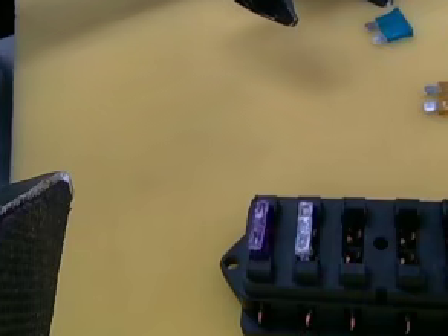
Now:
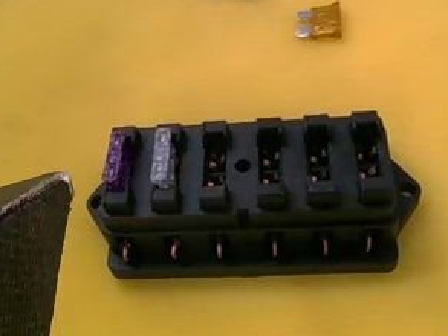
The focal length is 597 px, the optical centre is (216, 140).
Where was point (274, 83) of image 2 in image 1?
[401, 156]
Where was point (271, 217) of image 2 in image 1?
[409, 297]
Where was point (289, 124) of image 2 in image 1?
[426, 205]
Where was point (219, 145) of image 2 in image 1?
[354, 219]
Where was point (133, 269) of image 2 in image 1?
[266, 332]
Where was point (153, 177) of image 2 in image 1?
[297, 250]
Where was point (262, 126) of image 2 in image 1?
[401, 206]
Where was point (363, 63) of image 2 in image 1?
out of view
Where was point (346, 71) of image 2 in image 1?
out of view
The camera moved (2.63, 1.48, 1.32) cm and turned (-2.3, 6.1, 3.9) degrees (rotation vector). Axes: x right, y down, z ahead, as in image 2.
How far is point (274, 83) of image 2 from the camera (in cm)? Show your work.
Match in image 1: (401, 156)
Lens distortion: small
Without the rotation = (401, 156) rotated by (2.3, -6.1, -3.9) degrees = (333, 122)
Disparity in x = 333 - 274 = 59 px
Pixels from centre = 333 - 216 = 117 px
Depth = (focal length * move right - pixels from centre * move ahead) / disparity = (597 * 2.63 - 117 * 1.32) / 59 = (1570.11 - 154.44) / 59 = 1415.67 / 59 = 24.0 cm
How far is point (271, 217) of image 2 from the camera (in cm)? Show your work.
Match in image 1: (409, 297)
Lens distortion: small
Without the rotation = (409, 297) rotated by (2.3, -6.1, -3.9) degrees = (348, 257)
Disparity in x = 348 - 271 = 77 px
Pixels from centre = 348 - 216 = 132 px
Depth = (focal length * move right - pixels from centre * move ahead) / disparity = (597 * 2.63 - 132 * 1.32) / 77 = (1570.11 - 174.24) / 77 = 1395.87 / 77 = 18.1 cm
